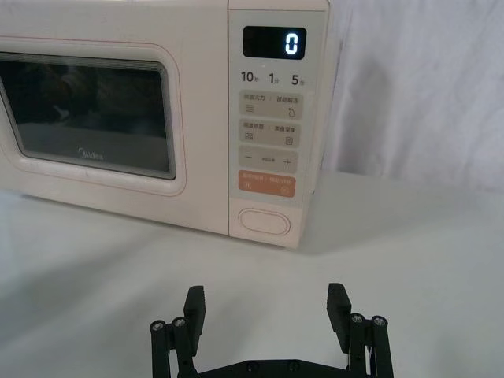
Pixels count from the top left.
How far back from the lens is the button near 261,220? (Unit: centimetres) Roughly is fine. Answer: 34 cm
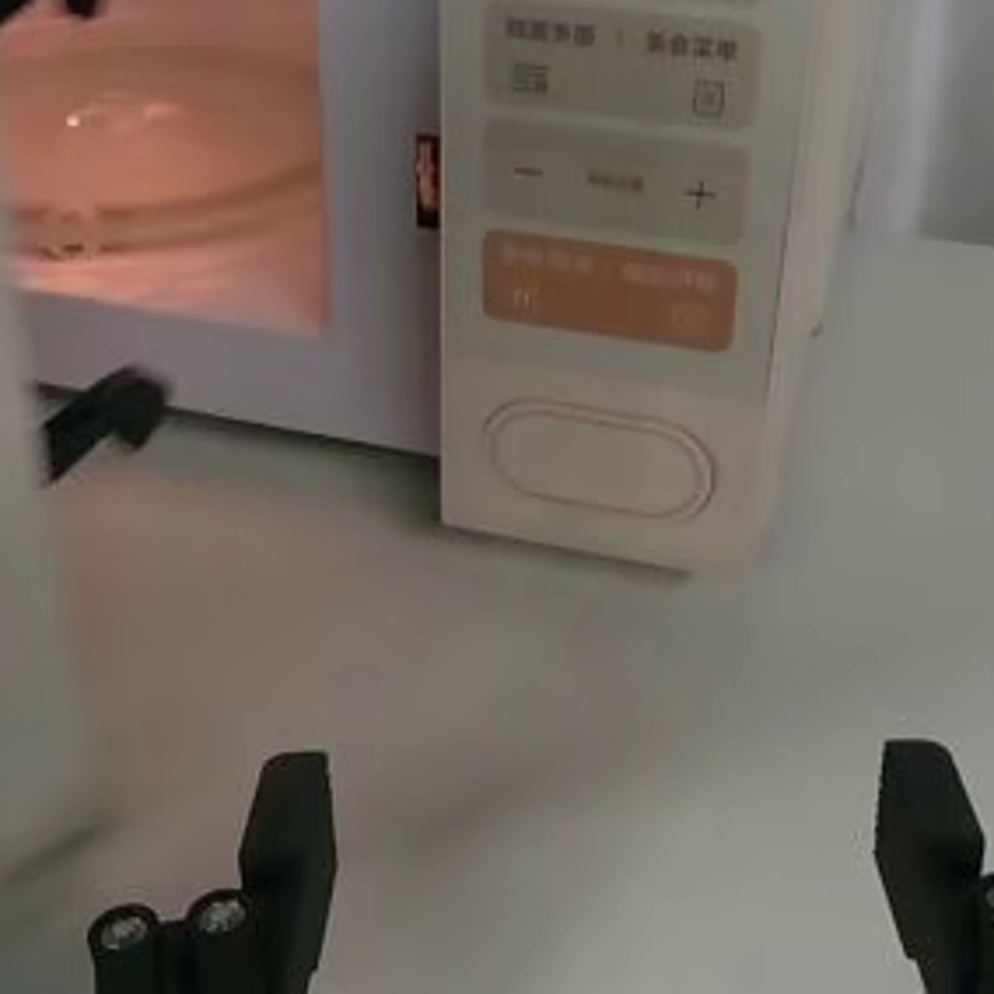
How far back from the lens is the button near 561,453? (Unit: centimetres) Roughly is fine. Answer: 34 cm
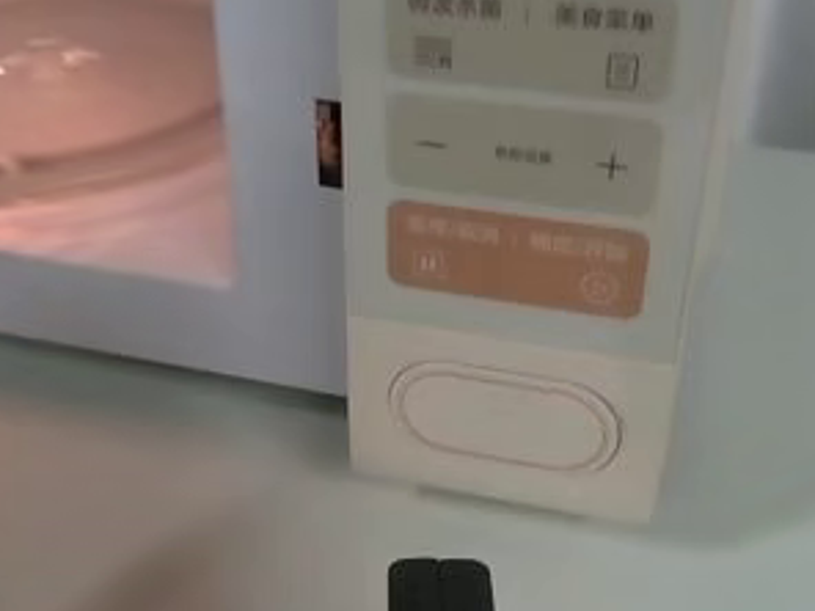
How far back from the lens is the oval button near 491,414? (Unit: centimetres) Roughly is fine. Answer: 27 cm
